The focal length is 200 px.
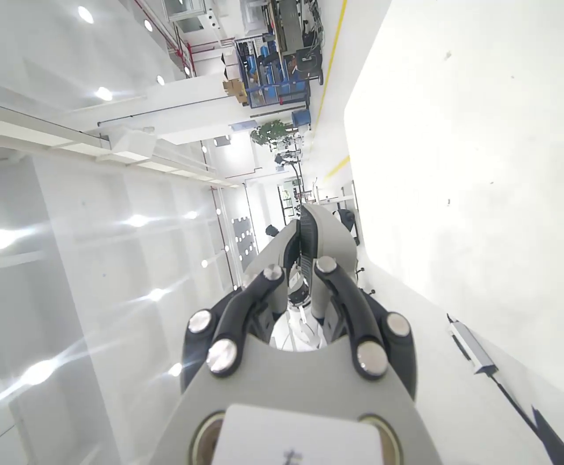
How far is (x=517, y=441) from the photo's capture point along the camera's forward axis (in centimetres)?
100.9

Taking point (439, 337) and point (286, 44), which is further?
point (286, 44)

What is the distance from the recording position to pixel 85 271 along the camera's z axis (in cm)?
390.5

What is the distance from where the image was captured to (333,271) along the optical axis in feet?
0.27

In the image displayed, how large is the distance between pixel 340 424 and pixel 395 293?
101.50 inches

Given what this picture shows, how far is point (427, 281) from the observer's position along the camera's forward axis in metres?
0.41

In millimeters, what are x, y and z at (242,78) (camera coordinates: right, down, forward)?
(-1295, -3174, 4463)

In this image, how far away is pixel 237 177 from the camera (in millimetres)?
7390

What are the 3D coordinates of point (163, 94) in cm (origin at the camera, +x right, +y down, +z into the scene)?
(-335.5, -305.4, 485.8)

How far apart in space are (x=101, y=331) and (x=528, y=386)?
19.567 ft

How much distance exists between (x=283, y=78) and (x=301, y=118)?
39.80 inches

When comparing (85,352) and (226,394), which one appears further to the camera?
(85,352)

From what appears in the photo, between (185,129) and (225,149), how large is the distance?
214.4 centimetres

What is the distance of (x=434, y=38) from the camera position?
0.28m

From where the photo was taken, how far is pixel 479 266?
0.28 metres

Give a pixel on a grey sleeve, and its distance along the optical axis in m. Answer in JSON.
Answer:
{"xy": [471, 348], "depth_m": 1.172}

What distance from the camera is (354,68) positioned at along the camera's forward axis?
2.18 meters

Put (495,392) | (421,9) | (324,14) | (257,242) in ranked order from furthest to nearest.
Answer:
(257,242) → (324,14) → (495,392) → (421,9)
